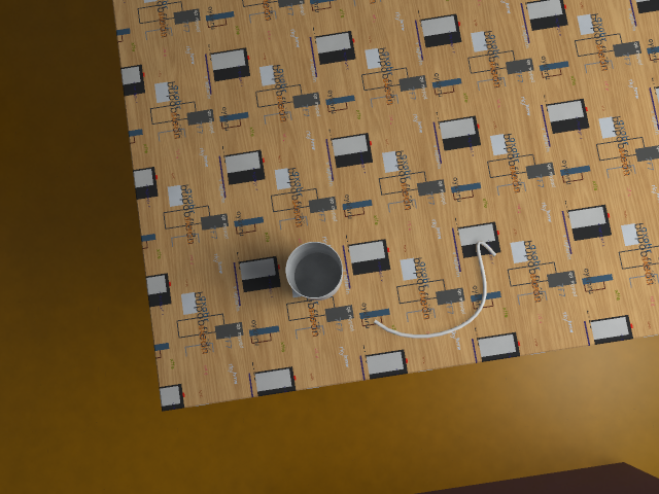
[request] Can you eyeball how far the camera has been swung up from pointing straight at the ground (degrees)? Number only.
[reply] 7
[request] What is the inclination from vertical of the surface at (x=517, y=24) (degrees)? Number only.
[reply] 90
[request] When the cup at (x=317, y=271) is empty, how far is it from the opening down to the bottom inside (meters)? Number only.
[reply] 0.10
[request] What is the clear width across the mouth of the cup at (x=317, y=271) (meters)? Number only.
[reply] 0.08
